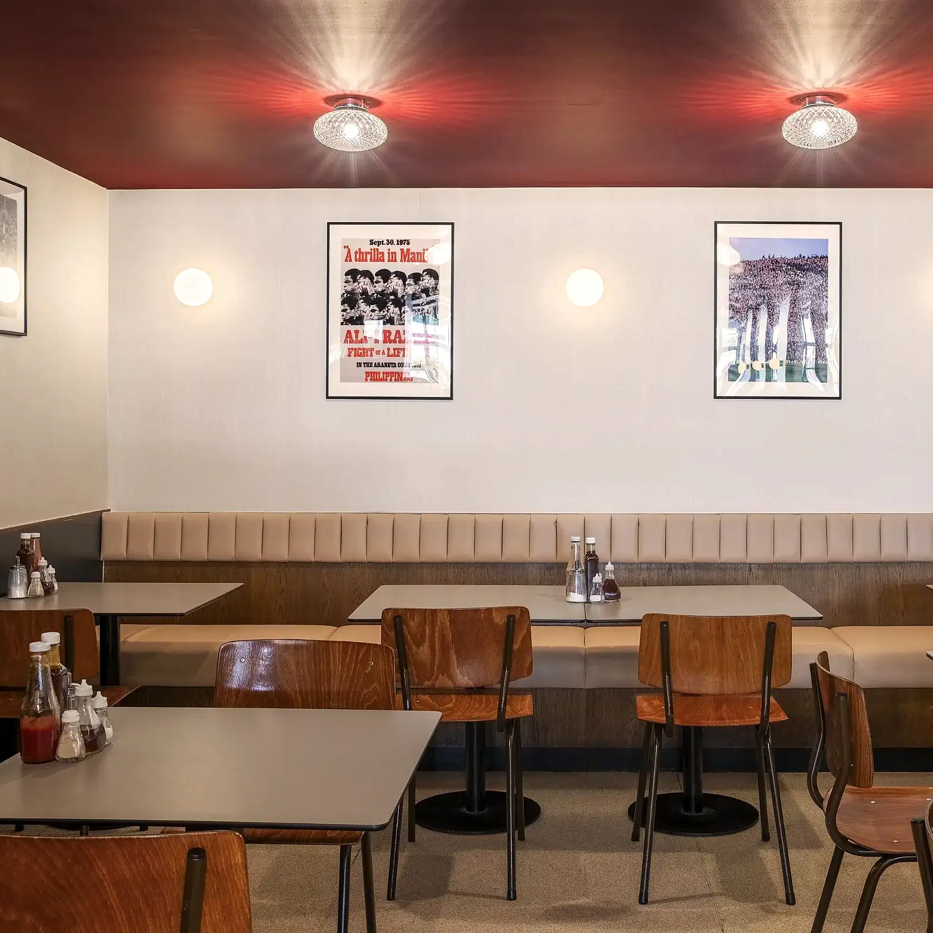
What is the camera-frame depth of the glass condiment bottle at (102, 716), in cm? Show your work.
Edge pixels: (97, 692), (108, 744)
Real span across the view ≈ 11.2 cm
Span in pixels = √((108 - 97)² + (744 - 692)²) = 53 px
Focal length ≈ 1070 px
Distance from the camera = focal length · real span / span in pixels = 1070 · 11.2 / 53 = 226.1 cm
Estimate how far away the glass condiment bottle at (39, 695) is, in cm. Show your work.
Edge pixels: (42, 641), (37, 764)
Real span across the view ≈ 24.6 cm
Span in pixels = √((42 - 37)² + (764 - 641)²) = 123 px
Distance from the camera = focal length · real span / span in pixels = 1070 · 24.6 / 123 = 214.0 cm
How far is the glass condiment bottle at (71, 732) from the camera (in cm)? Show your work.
Edge pixels: (71, 709), (71, 761)
Real span across the view ≈ 10.6 cm
Span in pixels = 761 - 709 = 52 px
Distance from the camera = focal length · real span / span in pixels = 1070 · 10.6 / 52 = 218.1 cm
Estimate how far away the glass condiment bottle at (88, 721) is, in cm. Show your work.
Edge pixels: (80, 682), (97, 751)
Real span across the view ≈ 14.7 cm
Span in pixels = √((97 - 80)² + (751 - 682)²) = 71 px
Distance from the camera = focal length · real span / span in pixels = 1070 · 14.7 / 71 = 221.5 cm
